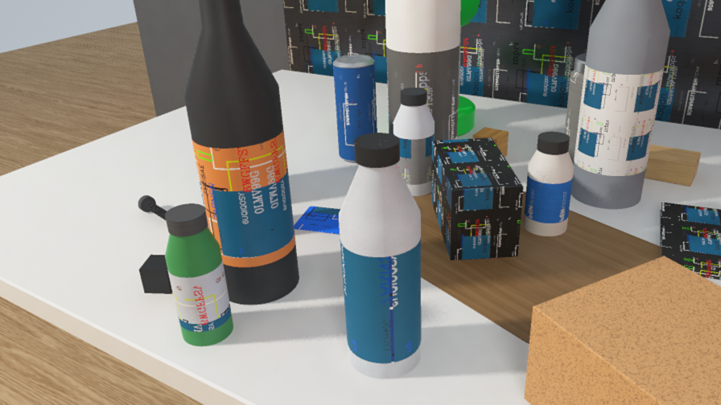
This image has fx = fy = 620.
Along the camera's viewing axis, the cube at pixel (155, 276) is 57 cm out.
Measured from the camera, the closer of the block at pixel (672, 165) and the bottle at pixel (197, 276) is the bottle.
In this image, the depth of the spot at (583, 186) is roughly 69 cm.
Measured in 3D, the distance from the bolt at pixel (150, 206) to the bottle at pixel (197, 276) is 27 cm.
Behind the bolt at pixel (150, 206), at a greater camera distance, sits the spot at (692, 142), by 13 cm.
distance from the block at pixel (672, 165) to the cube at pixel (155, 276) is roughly 58 cm
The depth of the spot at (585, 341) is 37 cm.
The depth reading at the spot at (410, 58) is 72 cm.
